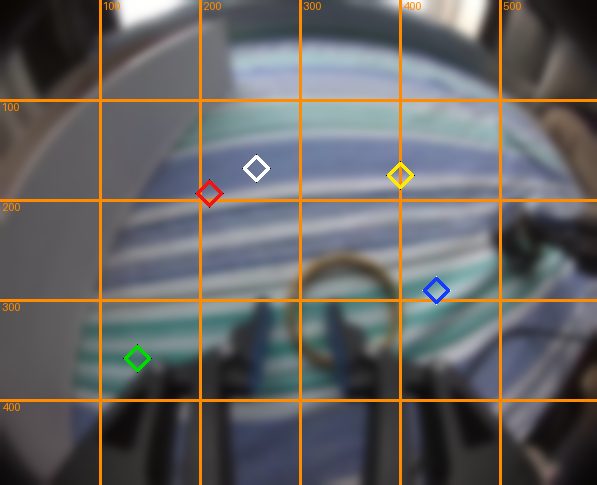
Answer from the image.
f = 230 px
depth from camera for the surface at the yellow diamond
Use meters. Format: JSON {"answer_m": 0.173}
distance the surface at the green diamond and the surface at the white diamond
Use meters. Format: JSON {"answer_m": 0.161}
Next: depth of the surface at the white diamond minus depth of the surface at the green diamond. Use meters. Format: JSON {"answer_m": 0.064}
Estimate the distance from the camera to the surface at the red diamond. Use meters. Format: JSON {"answer_m": 0.160}
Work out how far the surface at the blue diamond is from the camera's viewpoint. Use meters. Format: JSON {"answer_m": 0.130}
